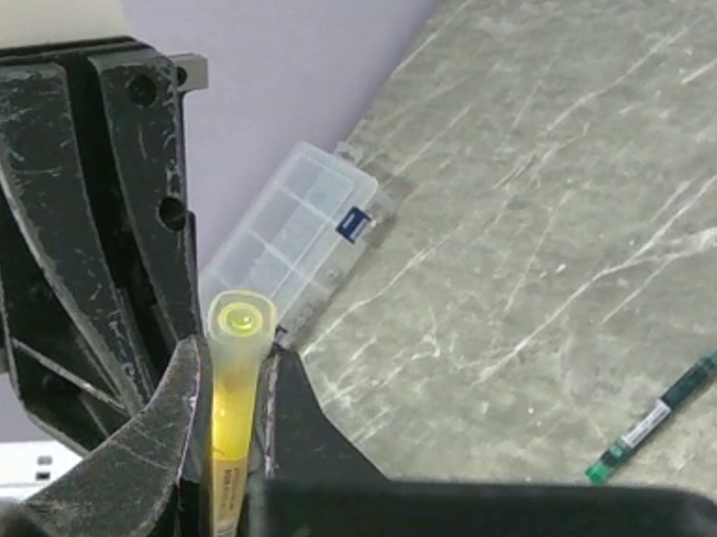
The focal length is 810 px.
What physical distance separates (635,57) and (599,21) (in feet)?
0.199

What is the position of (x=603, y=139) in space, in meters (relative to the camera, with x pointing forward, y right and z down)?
(0.597, 0.173, -0.092)

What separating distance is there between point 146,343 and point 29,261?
0.043m

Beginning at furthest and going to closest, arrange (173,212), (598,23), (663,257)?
(598,23) → (663,257) → (173,212)

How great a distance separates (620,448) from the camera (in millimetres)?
467

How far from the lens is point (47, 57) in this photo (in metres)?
0.200

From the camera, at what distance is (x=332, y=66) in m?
0.805

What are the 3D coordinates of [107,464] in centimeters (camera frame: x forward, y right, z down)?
(8.8, -2.8, 2.2)

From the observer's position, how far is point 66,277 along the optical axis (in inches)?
7.56

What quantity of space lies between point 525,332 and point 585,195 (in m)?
0.107

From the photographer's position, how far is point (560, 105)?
643mm

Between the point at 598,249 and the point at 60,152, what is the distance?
425 millimetres

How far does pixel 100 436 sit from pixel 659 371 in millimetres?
357

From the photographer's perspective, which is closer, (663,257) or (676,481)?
(676,481)

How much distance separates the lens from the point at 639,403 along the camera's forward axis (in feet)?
1.579

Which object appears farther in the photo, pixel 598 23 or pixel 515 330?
pixel 598 23

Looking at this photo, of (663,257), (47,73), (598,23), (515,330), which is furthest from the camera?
(598,23)

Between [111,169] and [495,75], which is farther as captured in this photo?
[495,75]

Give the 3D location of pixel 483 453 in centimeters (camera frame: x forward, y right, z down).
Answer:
(52.9, 7.8, 11.8)

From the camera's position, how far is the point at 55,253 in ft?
0.631

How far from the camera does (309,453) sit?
93 millimetres

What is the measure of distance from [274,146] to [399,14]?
0.623ft

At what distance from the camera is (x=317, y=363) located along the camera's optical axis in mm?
674
